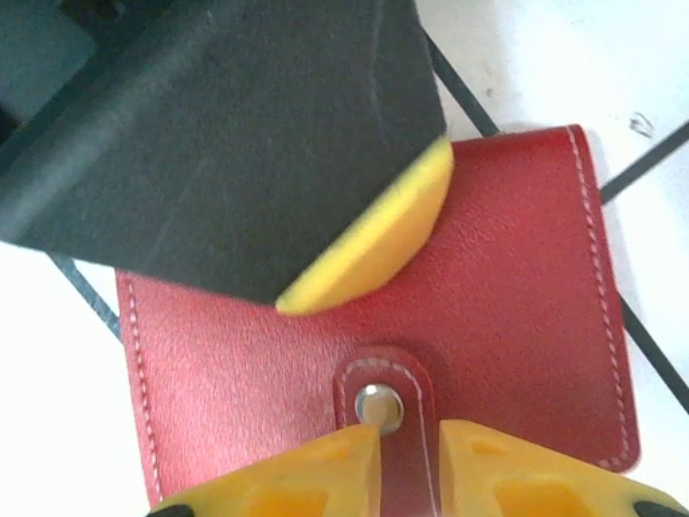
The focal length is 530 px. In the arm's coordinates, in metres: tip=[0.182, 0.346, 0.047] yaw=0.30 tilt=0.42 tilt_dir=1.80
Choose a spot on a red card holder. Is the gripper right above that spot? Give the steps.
Red card holder: at (496, 331)
Spot straight below the gripper: (407, 422)
Error right in the picture ~ 0.019 m
Error up in the picture ~ 0.017 m
Picture right, in the arm's axes = (cos(yaw), sin(yaw)) = (cos(0.30), sin(0.30)) = (0.955, 0.296)
Picture up, in the arm's axes = (-sin(yaw), cos(yaw)) = (-0.296, 0.955)
Move = error right * picture right + error up * picture up = 0.019 * (0.955, 0.296) + 0.017 * (-0.296, 0.955) = (0.013, 0.022) m
New position = tip + move = (0.182, 0.346) + (0.013, 0.022) = (0.195, 0.368) m
Distance to move = sqrt(0.013**2 + 0.022**2) = 0.026 m
Lined up (within 0.02 m)? 0.026 >= 0.02, so no
